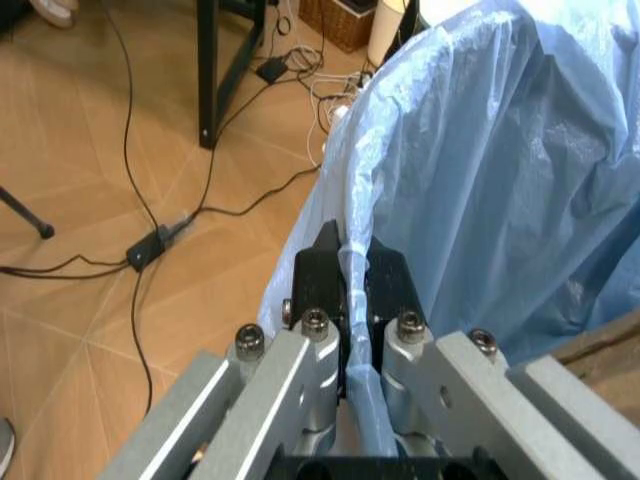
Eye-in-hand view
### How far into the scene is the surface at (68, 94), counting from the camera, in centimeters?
118.9 cm

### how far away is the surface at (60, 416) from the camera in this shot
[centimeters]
70.3 cm

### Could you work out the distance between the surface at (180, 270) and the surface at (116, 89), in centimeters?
72.2 cm

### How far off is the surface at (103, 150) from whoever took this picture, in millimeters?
1099 mm

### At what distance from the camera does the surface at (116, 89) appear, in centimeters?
126.5 cm

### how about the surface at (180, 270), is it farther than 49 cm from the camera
yes

